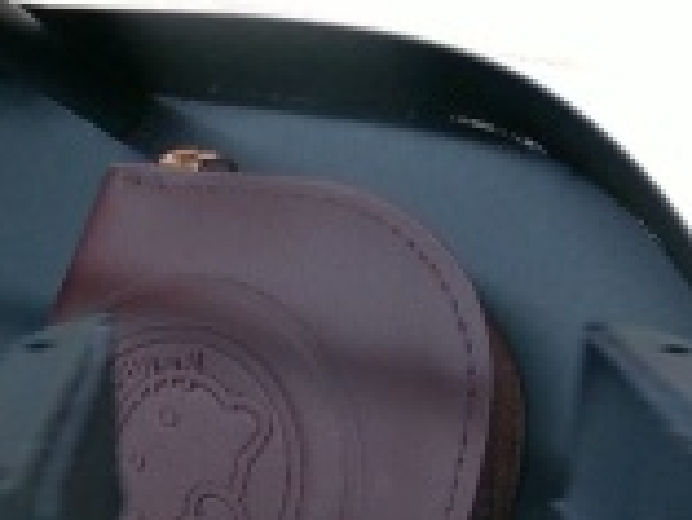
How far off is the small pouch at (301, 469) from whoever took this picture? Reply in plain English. The small pouch at (301, 469) sits about 136 mm away.
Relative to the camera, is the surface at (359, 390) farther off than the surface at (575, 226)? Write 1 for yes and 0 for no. 0
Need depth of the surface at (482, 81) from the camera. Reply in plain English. About 156 mm.
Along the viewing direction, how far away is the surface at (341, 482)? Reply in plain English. It's roughly 133 mm from the lens.
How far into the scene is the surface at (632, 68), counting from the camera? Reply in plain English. Estimated at 169 mm.
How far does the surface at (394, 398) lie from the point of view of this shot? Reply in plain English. Somewhere near 134 mm.
